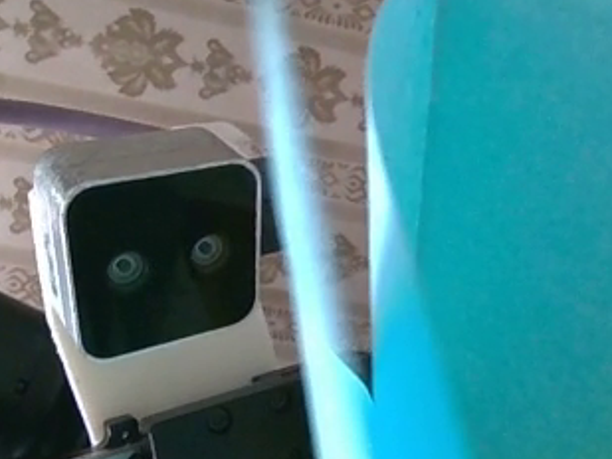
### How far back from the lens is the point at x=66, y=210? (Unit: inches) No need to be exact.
The point at x=66, y=210 sits about 6 in away.

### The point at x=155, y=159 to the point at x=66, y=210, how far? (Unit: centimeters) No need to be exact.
approx 2 cm

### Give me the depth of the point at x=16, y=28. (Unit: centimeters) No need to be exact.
Looks like 61 cm.

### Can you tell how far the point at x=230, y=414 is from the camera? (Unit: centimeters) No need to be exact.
18 cm from the camera.

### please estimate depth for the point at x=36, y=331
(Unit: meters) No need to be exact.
0.24 m or so.

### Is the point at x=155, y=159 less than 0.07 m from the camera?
No.

